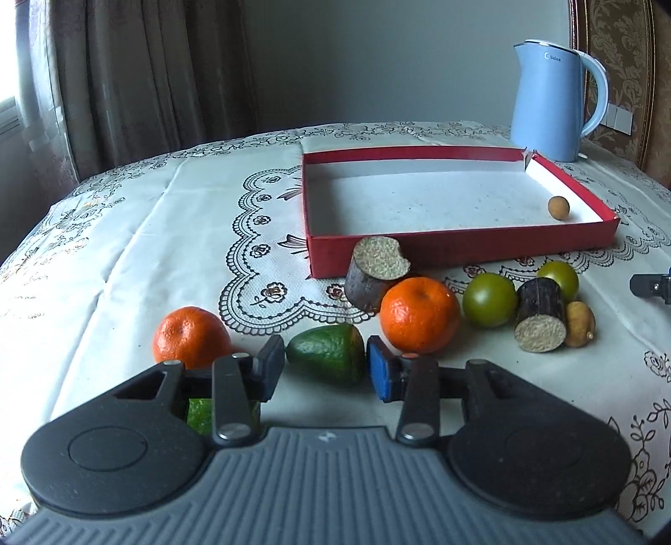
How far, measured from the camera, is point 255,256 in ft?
0.813

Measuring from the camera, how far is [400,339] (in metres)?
0.154

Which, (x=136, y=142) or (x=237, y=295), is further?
(x=136, y=142)

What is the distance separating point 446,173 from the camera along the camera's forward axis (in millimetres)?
353

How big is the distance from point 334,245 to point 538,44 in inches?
22.04

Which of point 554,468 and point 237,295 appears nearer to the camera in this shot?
point 554,468

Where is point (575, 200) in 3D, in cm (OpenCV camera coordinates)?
(29.0, -7.7, 27.5)

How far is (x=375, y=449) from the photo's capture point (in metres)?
0.055

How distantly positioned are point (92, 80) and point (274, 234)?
66.2 cm

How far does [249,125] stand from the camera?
1.218 meters

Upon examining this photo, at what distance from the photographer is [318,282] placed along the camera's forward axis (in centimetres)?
21.8

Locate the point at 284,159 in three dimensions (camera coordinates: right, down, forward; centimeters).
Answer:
(-6.1, -15.4, 42.9)

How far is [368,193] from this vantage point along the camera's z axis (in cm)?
31.7

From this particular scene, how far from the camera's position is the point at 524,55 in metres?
0.400

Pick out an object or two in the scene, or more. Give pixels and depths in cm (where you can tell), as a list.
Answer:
- window (9,122)
- red box (461,247): 20.7 cm

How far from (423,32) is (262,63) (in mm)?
638

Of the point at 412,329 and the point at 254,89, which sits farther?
the point at 254,89

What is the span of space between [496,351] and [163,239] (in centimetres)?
29.6
